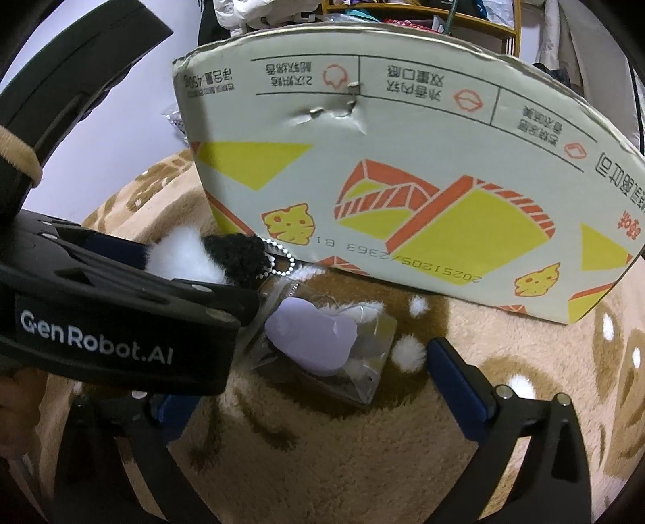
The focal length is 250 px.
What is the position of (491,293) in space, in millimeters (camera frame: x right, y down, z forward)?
(87, 13, 104)

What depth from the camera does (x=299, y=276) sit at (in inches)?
5.62

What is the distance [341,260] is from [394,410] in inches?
3.03

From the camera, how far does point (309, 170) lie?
89mm

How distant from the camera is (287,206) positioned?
0.107 m

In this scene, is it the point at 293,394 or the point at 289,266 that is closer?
the point at 293,394

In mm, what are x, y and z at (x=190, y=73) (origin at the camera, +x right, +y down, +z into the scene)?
(-51, -75, 65)

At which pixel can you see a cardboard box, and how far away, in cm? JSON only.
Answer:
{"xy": [402, 181], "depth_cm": 7.9}

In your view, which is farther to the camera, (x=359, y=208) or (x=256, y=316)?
(x=256, y=316)

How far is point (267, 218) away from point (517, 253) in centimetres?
11.6

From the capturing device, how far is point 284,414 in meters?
0.097

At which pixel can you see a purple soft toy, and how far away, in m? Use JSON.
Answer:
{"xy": [312, 342], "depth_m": 0.108}

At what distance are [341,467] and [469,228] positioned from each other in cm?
11.1

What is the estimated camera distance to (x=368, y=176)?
0.273 feet

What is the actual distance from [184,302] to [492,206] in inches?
4.13

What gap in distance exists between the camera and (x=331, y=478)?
0.252 ft

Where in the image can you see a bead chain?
[277, 258]

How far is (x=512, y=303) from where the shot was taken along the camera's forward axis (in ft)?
0.339

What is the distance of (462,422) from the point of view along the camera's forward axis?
0.219ft

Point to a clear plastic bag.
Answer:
(371, 362)

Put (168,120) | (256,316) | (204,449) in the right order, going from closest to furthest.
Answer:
(204,449) < (256,316) < (168,120)
